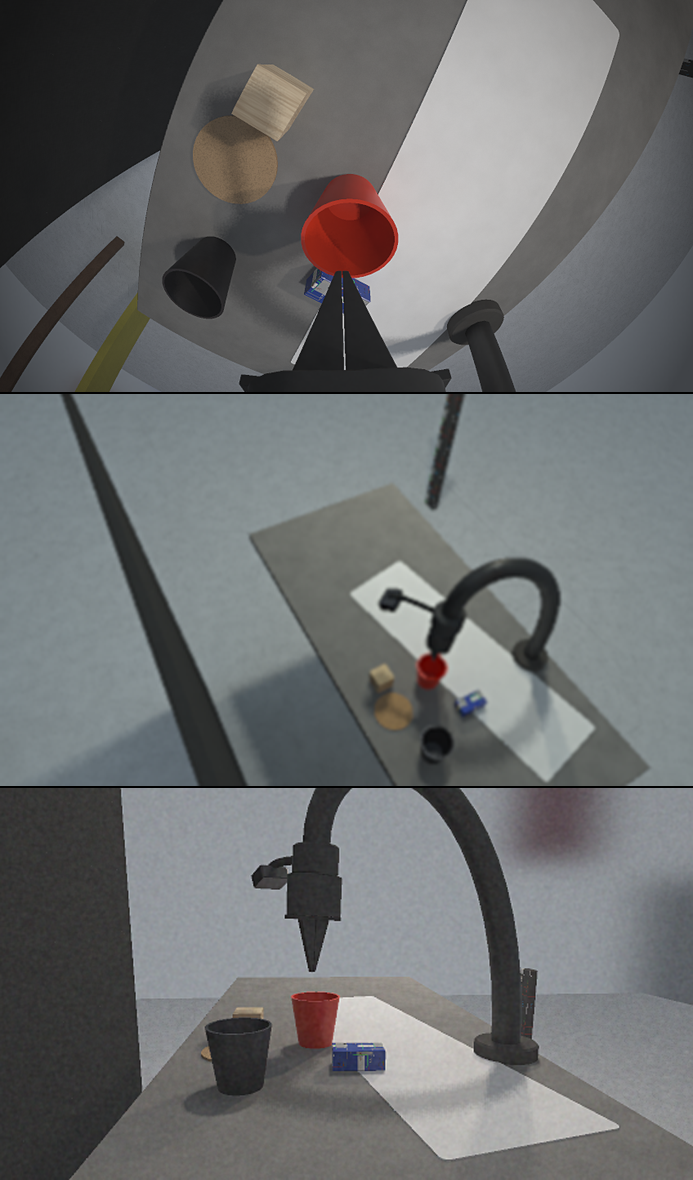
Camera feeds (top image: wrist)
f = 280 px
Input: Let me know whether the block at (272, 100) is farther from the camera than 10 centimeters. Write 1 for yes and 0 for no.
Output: 1
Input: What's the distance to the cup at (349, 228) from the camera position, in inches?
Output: 10.7 inches
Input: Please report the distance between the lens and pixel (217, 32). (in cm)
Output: 20.4 centimeters
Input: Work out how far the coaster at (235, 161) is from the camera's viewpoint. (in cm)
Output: 25.6 centimeters
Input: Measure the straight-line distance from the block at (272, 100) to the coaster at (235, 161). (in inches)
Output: 3.6 inches
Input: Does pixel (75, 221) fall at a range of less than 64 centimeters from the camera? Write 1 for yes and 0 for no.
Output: 0
